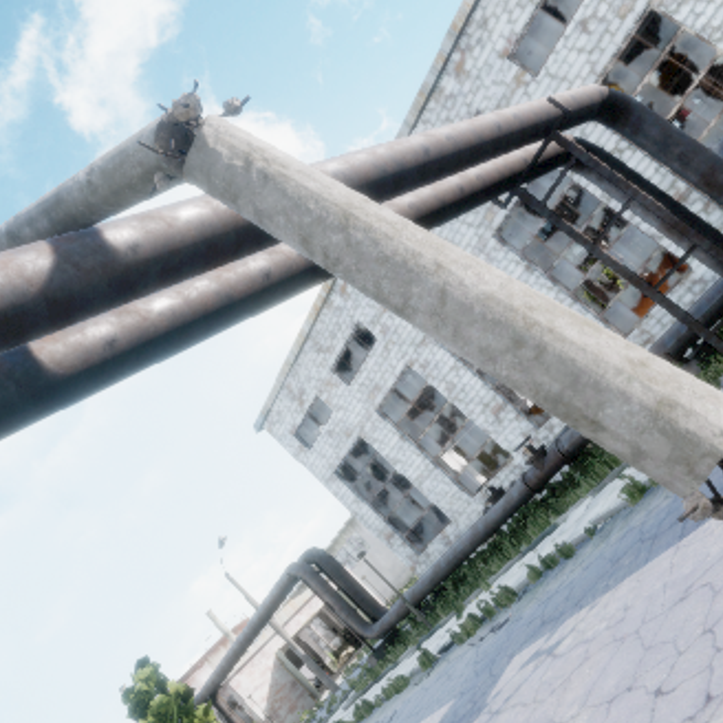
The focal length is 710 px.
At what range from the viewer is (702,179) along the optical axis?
1238 cm

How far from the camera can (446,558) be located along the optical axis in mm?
23157

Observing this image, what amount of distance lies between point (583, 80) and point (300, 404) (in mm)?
17044

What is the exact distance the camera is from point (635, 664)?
6719 mm

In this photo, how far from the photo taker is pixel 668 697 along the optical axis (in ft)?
18.5

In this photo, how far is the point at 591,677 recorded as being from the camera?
7401 millimetres

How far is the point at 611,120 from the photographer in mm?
12722

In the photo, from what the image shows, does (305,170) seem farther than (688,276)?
No

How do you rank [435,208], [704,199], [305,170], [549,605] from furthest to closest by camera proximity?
[704,199] > [549,605] > [435,208] > [305,170]

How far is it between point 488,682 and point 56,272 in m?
9.49

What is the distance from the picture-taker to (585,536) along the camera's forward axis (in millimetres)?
13432

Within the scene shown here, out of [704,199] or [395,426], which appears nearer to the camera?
[704,199]

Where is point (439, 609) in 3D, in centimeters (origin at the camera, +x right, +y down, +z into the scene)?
(251, 815, 2299)

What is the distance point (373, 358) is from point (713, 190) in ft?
53.8

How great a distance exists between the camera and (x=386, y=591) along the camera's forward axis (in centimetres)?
6543

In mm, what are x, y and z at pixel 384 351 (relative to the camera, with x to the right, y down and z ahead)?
(815, -339, 27117)

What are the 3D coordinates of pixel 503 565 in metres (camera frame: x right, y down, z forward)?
(3.86, 5.63, 19.43)

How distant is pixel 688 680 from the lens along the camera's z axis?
5607 mm

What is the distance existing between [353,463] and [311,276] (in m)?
26.7

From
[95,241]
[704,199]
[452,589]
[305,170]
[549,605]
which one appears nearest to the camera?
[305,170]

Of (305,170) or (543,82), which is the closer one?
(305,170)

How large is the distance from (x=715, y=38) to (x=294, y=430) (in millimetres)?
21239

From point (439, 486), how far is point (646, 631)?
2105cm
